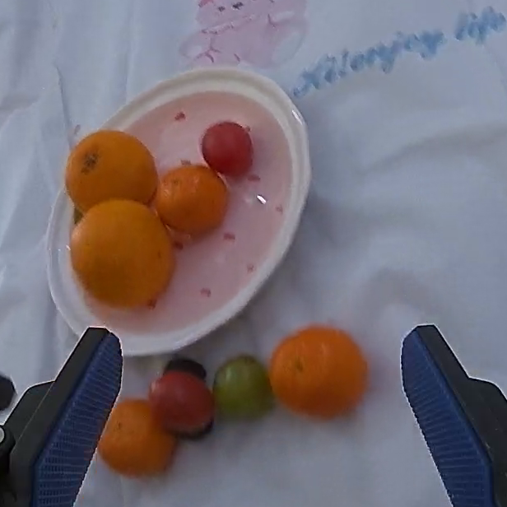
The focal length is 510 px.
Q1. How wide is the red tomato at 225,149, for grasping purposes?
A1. 3.3 cm

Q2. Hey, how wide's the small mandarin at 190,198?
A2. 4.3 cm

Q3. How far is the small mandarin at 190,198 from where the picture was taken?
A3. 29.1 cm

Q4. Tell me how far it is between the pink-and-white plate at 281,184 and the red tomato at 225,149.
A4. 4.2 cm

